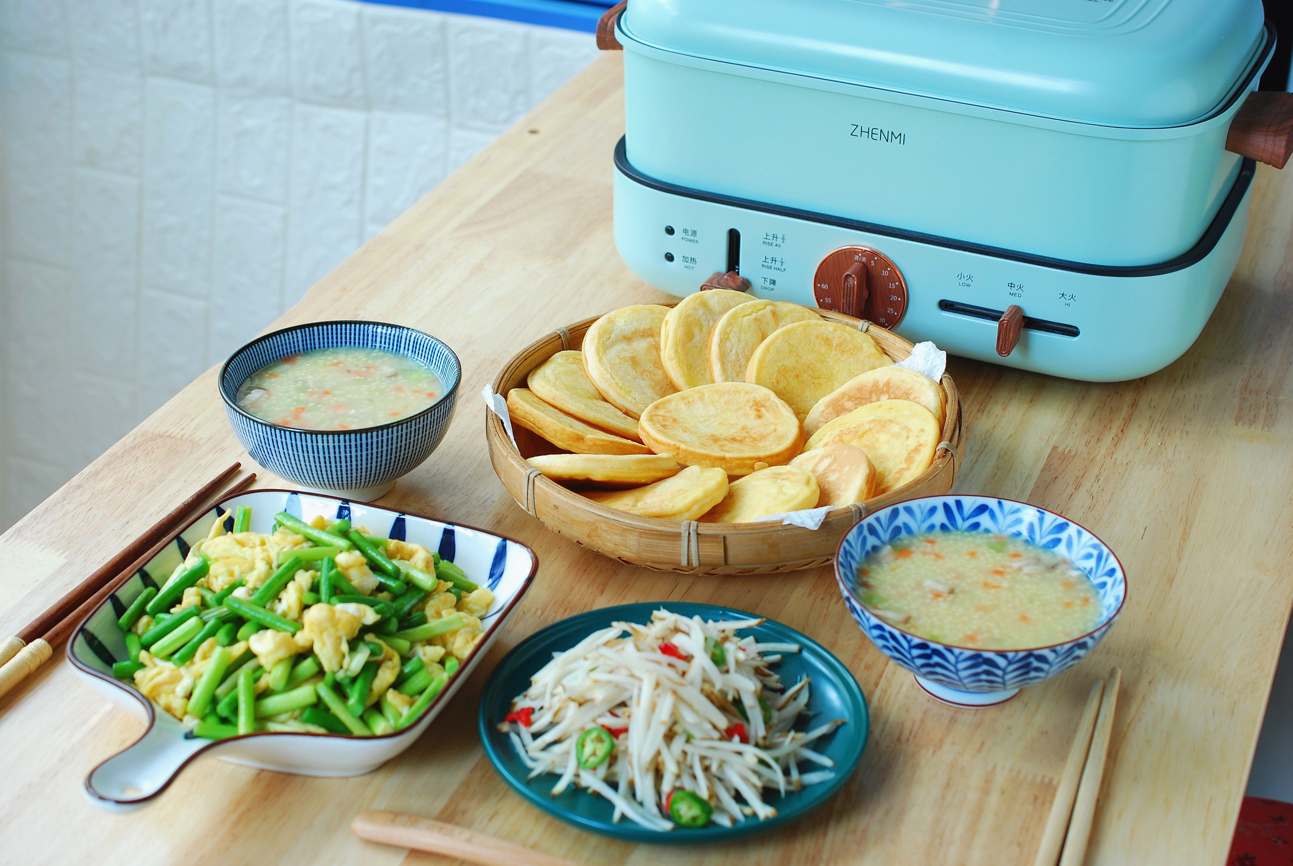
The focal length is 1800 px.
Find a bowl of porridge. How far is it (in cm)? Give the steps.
Position in the image: (978, 592)
Edges: (836, 576), (1120, 610)
Size in pixels = √((1120 − 836)² + (610 − 576)²) = 286 px
Physical size ≈ 12.3 cm
Depth = focal length × physical size / size in pixels = 1800 × 12.3 / 286 = 77.4 cm
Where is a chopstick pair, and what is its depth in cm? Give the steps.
Position in the image: (1080, 779)
Edges: (1057, 865), (1113, 668)
Size in pixels = √((1113 − 1057)² + (865 − 668)²) = 205 px
Physical size ≈ 8.4 cm
Depth = focal length × physical size / size in pixels = 1800 × 8.4 / 205 = 73.8 cm
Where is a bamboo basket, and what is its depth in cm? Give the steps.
Position in the image: (695, 534)
Edges: (501, 479), (947, 491)
Size in pixels = √((947 − 501)² + (491 − 479)²) = 446 px
Physical size ≈ 20.5 cm
Depth = focal length × physical size / size in pixels = 1800 × 20.5 / 446 = 82.7 cm
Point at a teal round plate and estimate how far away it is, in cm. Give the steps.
Position in the image: (596, 808)
Edges: (480, 722), (868, 722)
Size in pixels = 868 − 480 = 388 px
Physical size ≈ 16.3 cm
Depth = focal length × physical size / size in pixels = 1800 × 16.3 / 388 = 75.6 cm
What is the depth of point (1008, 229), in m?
0.941
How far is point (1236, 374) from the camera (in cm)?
104.3
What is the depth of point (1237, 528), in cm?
90.4
